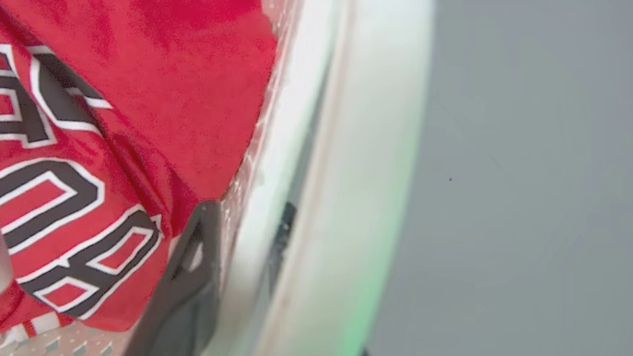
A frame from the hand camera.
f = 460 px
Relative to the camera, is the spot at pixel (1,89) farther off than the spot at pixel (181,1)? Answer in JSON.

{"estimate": false}

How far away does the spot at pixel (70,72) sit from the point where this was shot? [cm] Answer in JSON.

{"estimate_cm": 15.3}

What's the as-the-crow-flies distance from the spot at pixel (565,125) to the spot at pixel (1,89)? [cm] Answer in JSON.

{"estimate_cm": 40.9}

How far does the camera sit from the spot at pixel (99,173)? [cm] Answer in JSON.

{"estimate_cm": 14.7}

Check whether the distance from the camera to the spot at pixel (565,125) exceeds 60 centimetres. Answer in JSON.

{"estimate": false}

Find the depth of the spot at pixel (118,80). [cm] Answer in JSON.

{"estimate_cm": 15.4}

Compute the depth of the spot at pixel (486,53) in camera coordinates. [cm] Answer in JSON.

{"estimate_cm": 40.3}

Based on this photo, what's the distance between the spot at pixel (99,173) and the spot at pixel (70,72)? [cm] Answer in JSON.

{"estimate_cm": 4.0}

